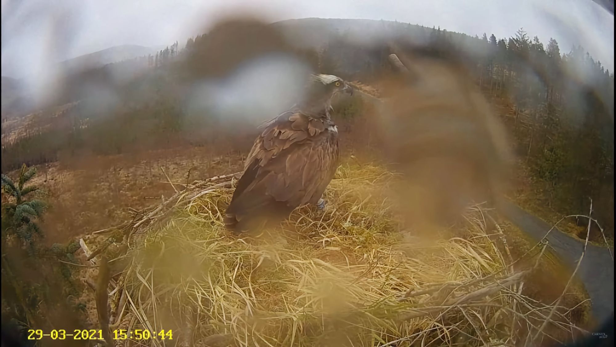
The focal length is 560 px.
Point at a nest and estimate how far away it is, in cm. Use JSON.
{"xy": [314, 274], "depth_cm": 138.8}
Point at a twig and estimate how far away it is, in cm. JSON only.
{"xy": [466, 297], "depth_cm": 139.3}
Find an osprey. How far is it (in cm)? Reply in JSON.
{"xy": [289, 160], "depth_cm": 141.1}
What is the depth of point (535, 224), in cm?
149.5
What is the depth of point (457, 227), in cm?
148.3
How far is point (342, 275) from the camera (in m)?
1.393
